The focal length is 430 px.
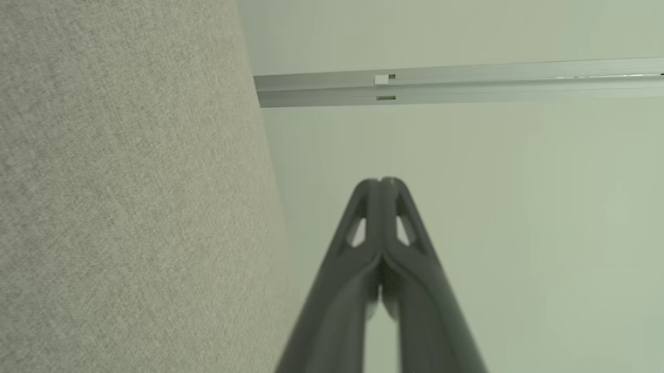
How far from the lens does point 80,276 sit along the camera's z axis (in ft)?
0.659

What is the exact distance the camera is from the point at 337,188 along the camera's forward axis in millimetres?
868

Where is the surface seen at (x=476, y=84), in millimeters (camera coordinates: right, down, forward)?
(247, -174, 692)

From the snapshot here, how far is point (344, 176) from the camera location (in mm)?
849

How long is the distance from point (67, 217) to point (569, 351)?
45.82 inches

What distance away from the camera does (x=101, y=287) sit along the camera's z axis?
0.213m

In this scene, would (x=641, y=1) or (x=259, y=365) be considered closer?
(x=259, y=365)

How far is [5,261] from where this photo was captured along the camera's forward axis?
0.165 m

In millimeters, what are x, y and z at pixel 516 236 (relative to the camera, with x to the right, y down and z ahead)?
(379, 101, 841)

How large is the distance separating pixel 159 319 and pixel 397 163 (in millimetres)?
603

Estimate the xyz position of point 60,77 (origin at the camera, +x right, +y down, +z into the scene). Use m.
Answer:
(-0.116, -0.047, 0.187)

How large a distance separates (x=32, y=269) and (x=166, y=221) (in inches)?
3.63

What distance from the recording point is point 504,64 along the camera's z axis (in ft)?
2.183

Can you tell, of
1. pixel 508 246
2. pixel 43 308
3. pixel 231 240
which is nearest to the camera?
pixel 43 308

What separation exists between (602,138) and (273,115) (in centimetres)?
60.1

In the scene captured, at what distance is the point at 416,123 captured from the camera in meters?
0.747

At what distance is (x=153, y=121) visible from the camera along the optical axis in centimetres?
25.3

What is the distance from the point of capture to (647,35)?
60.7 centimetres

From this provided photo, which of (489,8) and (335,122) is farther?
(335,122)

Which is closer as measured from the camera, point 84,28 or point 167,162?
point 84,28

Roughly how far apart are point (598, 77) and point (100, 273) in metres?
0.747

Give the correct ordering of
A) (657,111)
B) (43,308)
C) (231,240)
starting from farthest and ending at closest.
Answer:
1. (657,111)
2. (231,240)
3. (43,308)

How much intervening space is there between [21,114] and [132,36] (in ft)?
0.276
